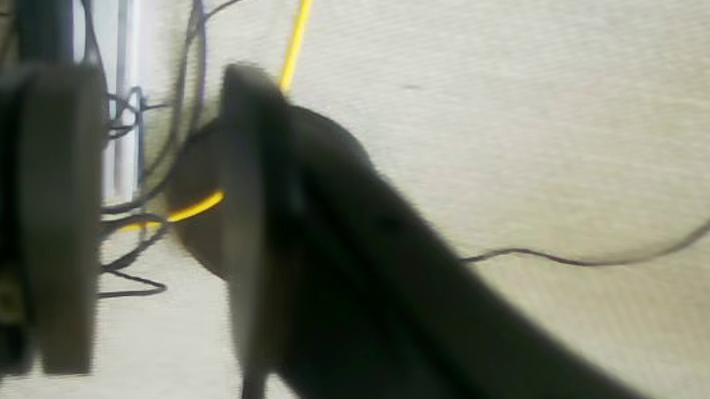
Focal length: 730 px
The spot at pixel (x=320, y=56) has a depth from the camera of 0.69 m.
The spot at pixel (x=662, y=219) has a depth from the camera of 0.81 m.
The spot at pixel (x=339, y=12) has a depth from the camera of 0.67 m.
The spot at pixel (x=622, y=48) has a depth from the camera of 0.71 m.
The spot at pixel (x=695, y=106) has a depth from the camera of 0.75 m.
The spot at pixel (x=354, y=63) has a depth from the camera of 0.70 m.
